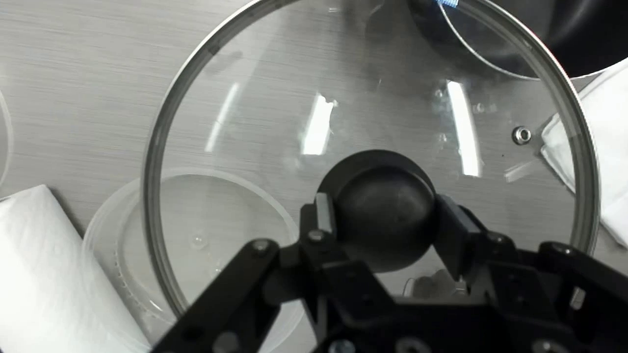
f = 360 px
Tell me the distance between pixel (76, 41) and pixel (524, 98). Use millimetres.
~506 millimetres.
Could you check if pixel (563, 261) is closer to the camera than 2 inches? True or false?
False.
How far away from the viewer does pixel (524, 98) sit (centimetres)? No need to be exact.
~42 centimetres.
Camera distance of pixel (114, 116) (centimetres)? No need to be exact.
~42 centimetres.
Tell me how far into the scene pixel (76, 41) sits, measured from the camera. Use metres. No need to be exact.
~0.39 metres.
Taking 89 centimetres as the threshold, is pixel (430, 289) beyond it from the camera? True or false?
False.
